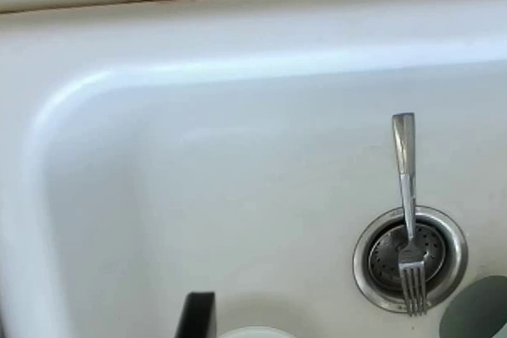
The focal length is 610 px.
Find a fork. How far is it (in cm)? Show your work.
Pixel: (413, 253)
Edges: (405, 113), (413, 315)
Size in the image = sqrt((413 - 405)^2 + (315 - 113)^2) = 202 px
Real size: about 19.8 cm
Depth = focal length * real size / size in the image = 610 * 19.8 / 202 = 59.8 cm
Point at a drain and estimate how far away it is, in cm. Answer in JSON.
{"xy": [383, 239], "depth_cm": 58.3}
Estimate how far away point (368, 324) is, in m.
0.61
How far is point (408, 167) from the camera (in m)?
0.56
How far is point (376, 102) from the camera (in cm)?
53.9
